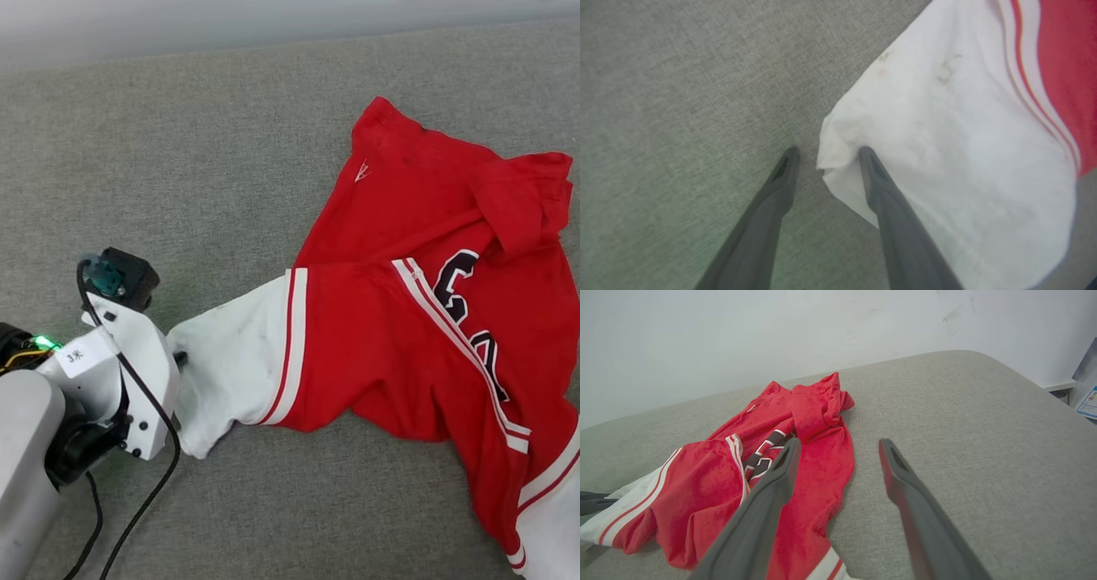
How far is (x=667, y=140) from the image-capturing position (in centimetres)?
8.6

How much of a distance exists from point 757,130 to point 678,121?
35 mm

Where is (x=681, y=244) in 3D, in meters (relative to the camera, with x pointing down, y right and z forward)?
(0.048, -0.071, 0.087)

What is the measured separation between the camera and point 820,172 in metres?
0.09

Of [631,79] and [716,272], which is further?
[631,79]

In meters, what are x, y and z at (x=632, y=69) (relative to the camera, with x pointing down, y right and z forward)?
(-0.031, -0.091, 0.084)

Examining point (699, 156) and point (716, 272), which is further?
point (699, 156)

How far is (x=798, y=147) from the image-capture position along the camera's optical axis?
0.09 metres

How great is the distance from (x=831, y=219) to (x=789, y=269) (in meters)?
0.03

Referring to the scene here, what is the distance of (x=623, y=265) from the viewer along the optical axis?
0.08m

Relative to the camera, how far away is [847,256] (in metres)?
0.10

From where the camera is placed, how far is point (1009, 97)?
10.8 centimetres

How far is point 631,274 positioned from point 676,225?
0.03m

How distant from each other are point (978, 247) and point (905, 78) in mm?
103

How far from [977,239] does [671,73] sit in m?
0.18

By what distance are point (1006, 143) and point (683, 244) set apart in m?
0.18

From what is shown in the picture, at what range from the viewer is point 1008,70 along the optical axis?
0.11m

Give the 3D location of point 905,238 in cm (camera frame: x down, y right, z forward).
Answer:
(3.2, 2.2, 6.3)

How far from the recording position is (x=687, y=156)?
87 mm

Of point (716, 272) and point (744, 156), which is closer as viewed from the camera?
point (716, 272)

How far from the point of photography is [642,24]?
84 millimetres
